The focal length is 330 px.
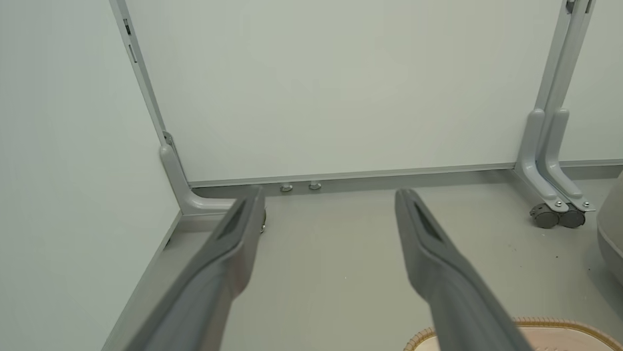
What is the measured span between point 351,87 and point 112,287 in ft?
2.089

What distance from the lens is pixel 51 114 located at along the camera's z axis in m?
0.439

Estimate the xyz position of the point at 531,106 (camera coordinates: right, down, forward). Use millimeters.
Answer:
(564, -177, 810)

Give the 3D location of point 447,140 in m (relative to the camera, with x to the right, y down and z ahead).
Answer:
(0.365, -0.093, 0.859)

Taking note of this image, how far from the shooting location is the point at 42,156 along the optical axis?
16.68 inches

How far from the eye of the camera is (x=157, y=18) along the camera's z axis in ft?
2.293

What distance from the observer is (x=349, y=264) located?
0.732 meters

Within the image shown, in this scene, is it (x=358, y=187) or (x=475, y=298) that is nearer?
(x=475, y=298)

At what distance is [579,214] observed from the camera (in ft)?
2.435

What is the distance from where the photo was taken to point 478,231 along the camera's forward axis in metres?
0.785

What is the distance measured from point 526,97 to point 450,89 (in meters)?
0.202

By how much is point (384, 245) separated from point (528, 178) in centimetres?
43.2

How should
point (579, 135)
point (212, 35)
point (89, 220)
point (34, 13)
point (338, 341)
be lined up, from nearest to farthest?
point (34, 13) < point (89, 220) < point (338, 341) < point (212, 35) < point (579, 135)

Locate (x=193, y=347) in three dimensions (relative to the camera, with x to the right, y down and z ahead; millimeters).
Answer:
(-22, 33, 61)

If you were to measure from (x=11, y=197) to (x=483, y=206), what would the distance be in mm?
953

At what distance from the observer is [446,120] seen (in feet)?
2.719

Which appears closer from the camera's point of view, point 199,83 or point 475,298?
point 475,298

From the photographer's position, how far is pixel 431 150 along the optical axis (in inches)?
34.40

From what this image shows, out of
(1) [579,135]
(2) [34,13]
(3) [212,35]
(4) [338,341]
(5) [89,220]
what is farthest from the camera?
(1) [579,135]

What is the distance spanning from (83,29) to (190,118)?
32.8cm

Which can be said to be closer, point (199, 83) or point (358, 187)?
point (199, 83)

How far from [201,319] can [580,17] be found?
97.0 centimetres

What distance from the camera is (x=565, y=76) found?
764 millimetres
